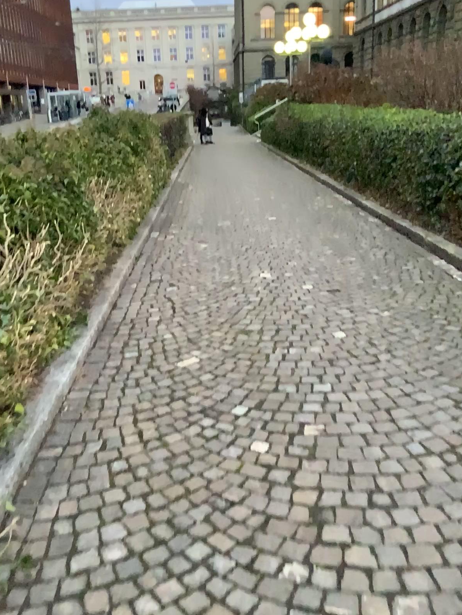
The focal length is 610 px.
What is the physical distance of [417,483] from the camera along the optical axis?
243 cm

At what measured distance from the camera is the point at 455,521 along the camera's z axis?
87.0 inches

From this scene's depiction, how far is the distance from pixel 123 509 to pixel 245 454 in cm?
59

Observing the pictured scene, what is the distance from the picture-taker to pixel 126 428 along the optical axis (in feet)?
9.75

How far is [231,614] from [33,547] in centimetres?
78

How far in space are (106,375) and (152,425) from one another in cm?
73

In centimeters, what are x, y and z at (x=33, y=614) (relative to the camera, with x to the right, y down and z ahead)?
(-60, 94, 188)

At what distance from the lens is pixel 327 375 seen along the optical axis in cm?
342

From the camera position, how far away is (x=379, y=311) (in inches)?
172

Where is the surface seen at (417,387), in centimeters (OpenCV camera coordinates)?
(97, 42, 323)

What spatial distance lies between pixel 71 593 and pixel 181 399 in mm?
1380

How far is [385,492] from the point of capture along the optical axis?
238cm

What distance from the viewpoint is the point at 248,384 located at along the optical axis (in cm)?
337

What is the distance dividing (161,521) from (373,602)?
31.6 inches

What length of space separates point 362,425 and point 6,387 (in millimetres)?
1665

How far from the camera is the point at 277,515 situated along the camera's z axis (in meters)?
2.28

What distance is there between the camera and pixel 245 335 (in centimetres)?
406

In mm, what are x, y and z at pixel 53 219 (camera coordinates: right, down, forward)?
(-1188, -593, 4084)
